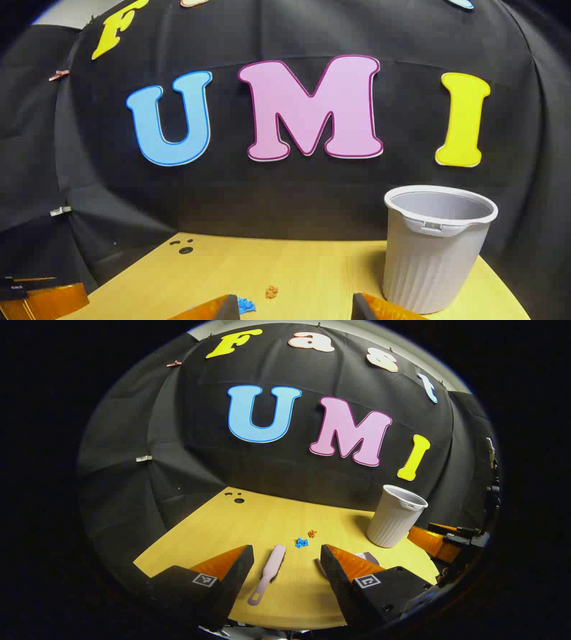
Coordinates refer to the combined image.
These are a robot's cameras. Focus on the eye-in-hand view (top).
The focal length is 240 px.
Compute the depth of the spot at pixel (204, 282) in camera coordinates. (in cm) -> 50.8 cm.
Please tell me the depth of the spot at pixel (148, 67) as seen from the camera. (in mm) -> 578 mm, roughly.
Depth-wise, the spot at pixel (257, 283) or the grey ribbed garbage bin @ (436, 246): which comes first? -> The grey ribbed garbage bin @ (436, 246), by the look of it.
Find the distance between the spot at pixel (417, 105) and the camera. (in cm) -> 51.3 cm.
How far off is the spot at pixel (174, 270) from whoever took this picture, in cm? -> It's 56.7 cm away.
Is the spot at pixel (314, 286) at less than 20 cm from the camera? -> No
